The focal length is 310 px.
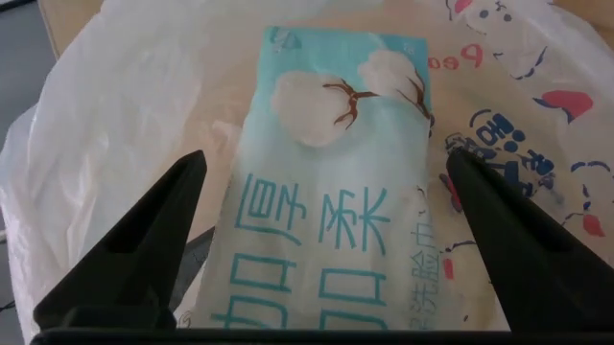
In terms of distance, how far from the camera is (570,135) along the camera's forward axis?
0.188m

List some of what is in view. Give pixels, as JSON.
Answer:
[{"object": "bag", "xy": [134, 125]}, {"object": "tissue pack", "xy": [330, 192]}]
